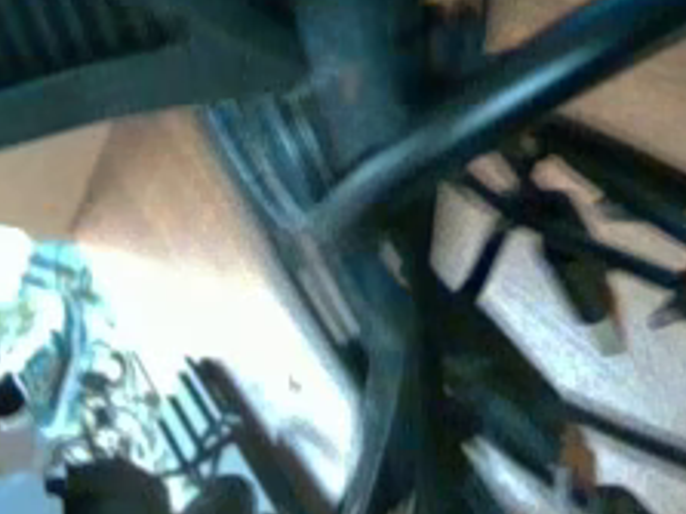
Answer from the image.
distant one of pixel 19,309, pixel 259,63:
Pixel 19,309
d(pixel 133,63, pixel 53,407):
1936 millimetres
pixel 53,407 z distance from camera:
1967 millimetres
